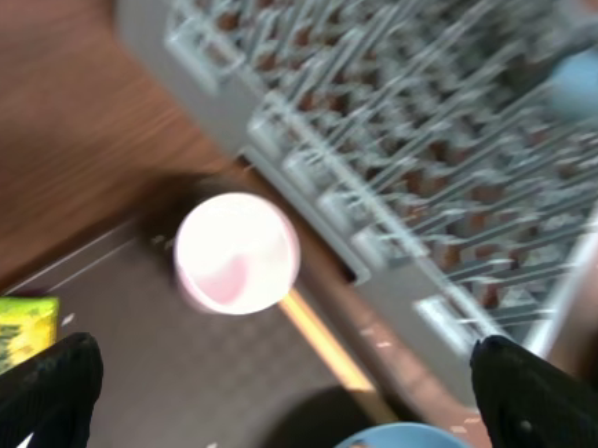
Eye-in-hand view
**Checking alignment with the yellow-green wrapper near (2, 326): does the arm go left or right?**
Left.

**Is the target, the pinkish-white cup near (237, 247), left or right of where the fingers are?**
Left.

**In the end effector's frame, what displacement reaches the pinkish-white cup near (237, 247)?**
Left by 36 mm / down by 93 mm / forward by 192 mm.

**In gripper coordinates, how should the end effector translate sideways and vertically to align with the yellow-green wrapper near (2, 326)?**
Left by 184 mm / down by 125 mm.

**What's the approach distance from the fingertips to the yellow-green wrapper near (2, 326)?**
148 mm.

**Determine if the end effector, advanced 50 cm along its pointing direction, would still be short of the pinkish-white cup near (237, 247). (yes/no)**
No.

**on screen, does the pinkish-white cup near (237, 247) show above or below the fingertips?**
Above.

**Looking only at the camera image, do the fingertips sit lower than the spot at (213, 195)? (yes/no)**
Yes.

